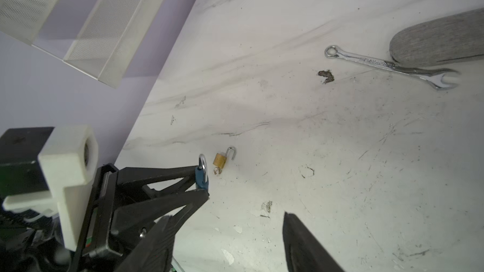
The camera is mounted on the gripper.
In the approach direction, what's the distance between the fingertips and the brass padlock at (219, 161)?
Looks like 0.244 metres.

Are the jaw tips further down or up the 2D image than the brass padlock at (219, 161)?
The jaw tips are further down in the 2D image.

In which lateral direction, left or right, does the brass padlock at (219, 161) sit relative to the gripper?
Going by the photo, left.

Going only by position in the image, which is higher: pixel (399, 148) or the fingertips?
Pixel (399, 148) is higher in the image.

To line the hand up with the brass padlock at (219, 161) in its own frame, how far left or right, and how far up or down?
It's 0.011 metres left and 0.158 metres down in the gripper's frame.

